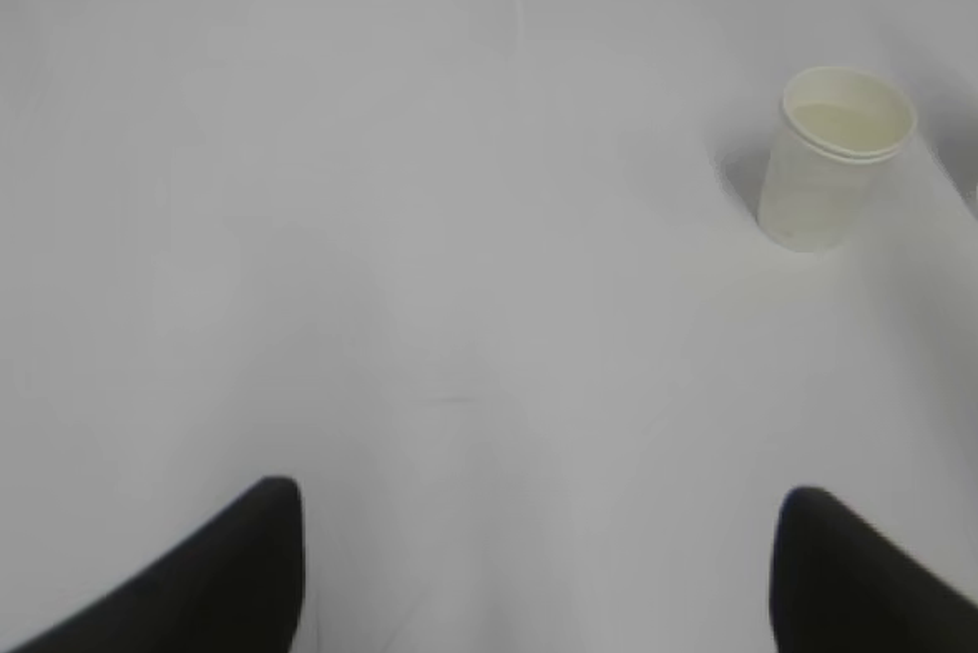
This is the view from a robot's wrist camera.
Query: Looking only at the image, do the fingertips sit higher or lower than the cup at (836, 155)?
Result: lower
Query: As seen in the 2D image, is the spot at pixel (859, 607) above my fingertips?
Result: no
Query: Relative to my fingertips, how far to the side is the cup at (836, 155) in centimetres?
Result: right: 15.3 centimetres
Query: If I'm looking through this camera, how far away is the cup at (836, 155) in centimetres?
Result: 42.4 centimetres
